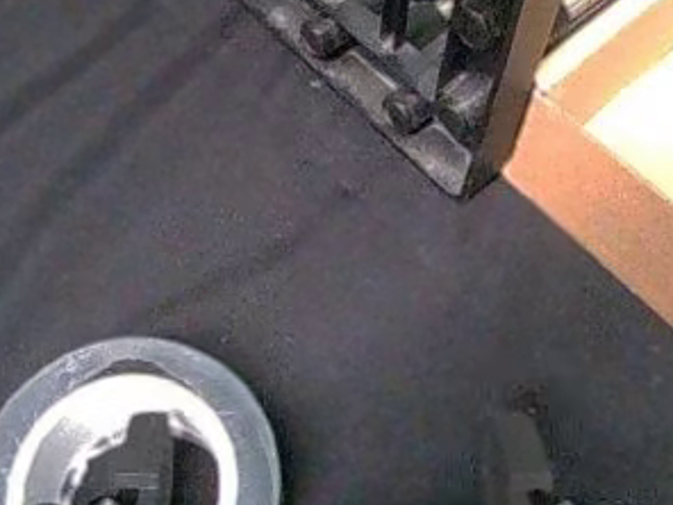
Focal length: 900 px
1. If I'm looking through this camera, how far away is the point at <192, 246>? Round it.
9 inches.
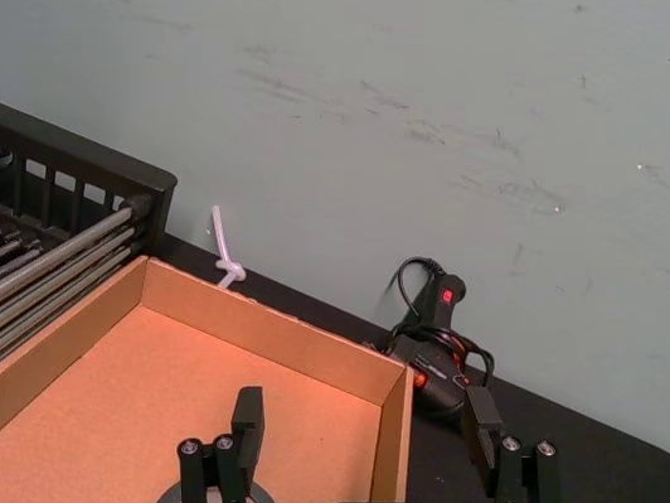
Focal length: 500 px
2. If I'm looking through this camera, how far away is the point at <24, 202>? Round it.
14 inches.
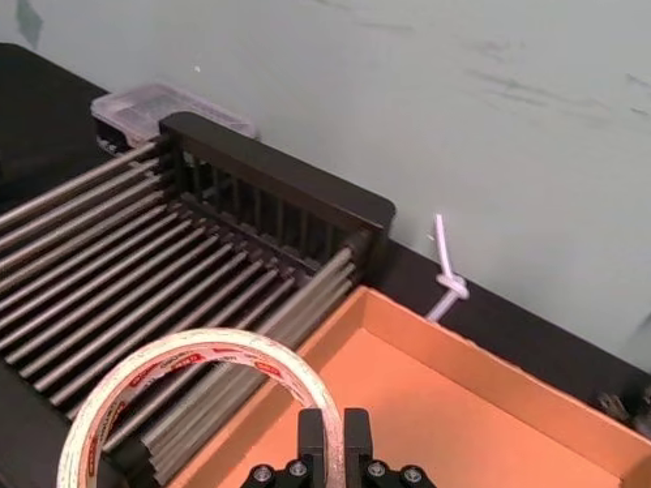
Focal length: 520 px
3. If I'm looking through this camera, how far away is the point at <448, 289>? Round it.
16 inches.
